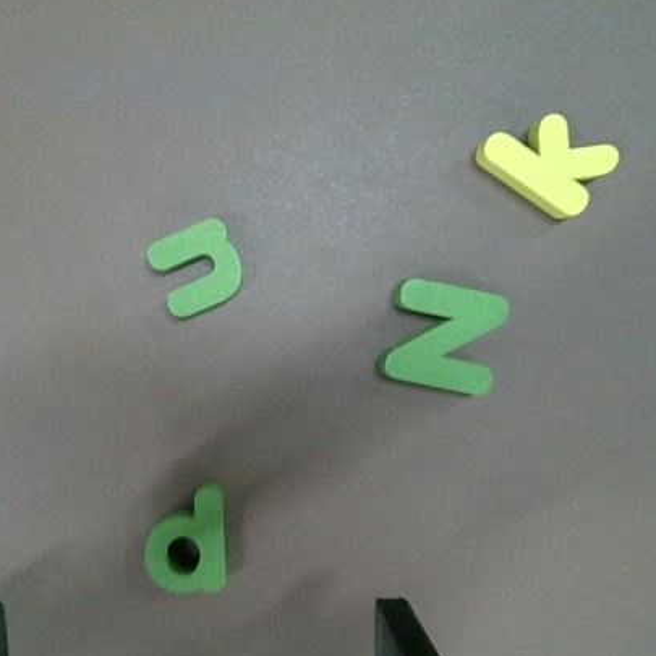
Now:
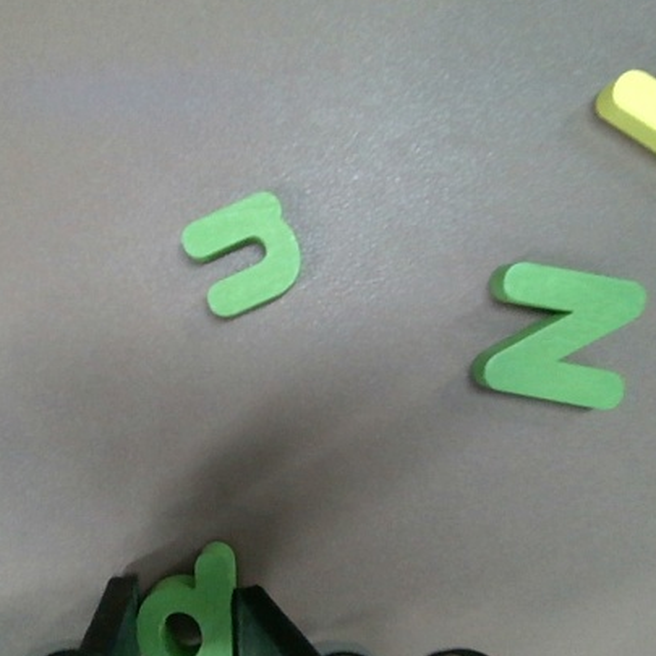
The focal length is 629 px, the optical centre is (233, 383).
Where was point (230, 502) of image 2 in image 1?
[185, 467]
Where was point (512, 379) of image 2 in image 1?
[407, 371]
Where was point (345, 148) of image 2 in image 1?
[280, 184]
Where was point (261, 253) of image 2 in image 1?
[211, 266]
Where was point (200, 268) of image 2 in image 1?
[162, 277]
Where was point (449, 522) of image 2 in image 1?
[359, 484]
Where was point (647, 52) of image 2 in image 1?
[514, 116]
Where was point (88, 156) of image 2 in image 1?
[72, 184]
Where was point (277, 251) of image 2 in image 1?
[224, 266]
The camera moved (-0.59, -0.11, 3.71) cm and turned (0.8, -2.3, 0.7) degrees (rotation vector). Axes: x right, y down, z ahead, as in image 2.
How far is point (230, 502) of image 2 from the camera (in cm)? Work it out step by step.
Same point in image 1: (185, 467)
Lens distortion: small
Without the rotation = (185, 467) rotated by (-0.8, 2.3, -0.7) degrees = (211, 476)
Shift in y = 476 − 502 = -26 px
Pixels from centre = 476 − 383 = 93 px
Depth = (focal length × move down − pixels from centre × move ahead) / shift = (629 × (-0.11) − 93 × 3.71) / (-26) = (-69.19 − 345.03) / (-26) = -414.22 / (-26) = 15.9 cm
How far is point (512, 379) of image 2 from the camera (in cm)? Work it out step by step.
Same point in image 1: (407, 371)
Lens distortion: small
Without the rotation = (407, 371) rotated by (-0.8, 2.3, -0.7) degrees = (434, 377)
Shift in x = 434 − 512 = -78 px
Pixels from centre = 434 − 233 = 201 px
Depth = (focal length × move right − pixels from centre × move ahead) / shift = (629 × (-0.59) − 201 × 3.71) / (-78) = (-371.11 − 745.71) / (-78) = -1116.82 / (-78) = 14.3 cm
